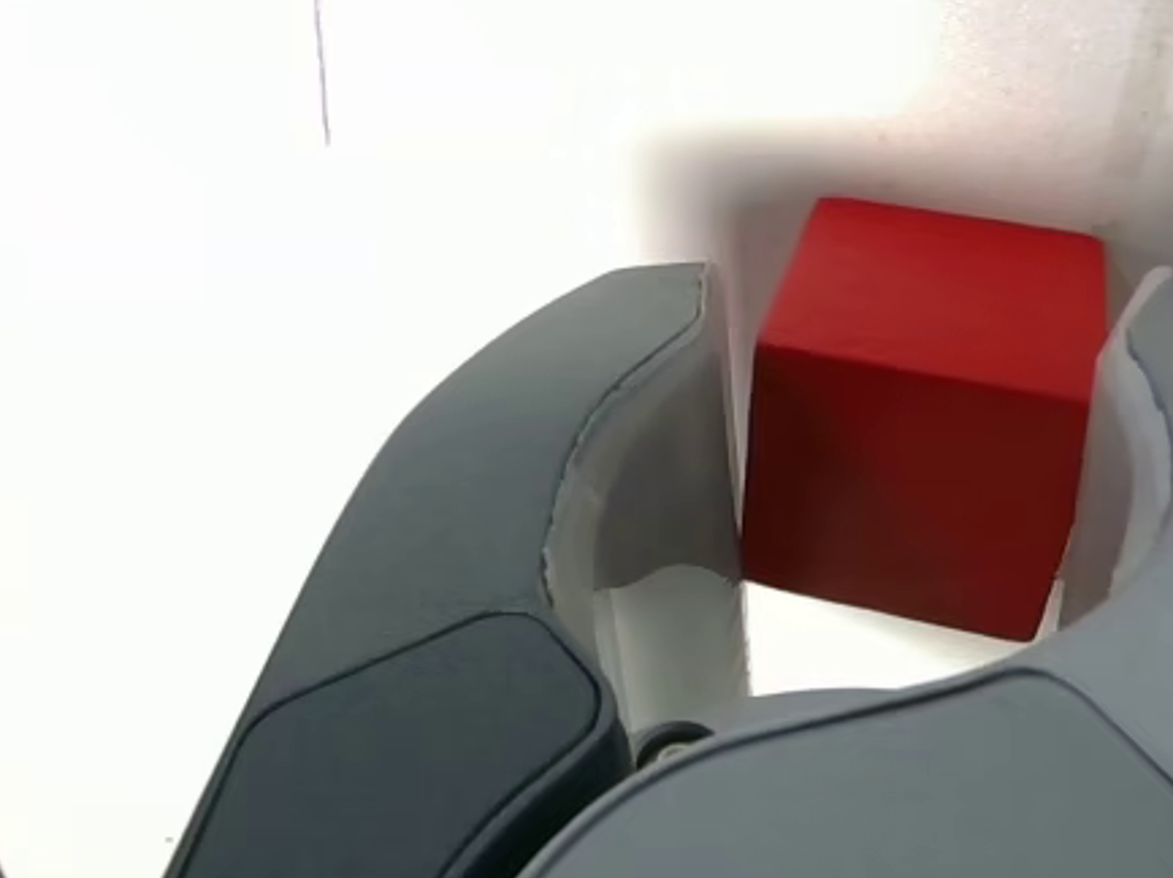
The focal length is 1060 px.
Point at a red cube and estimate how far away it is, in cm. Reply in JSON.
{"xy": [925, 356], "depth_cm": 11.7}
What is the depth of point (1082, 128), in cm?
13.9
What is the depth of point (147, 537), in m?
0.251
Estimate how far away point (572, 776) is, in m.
0.066
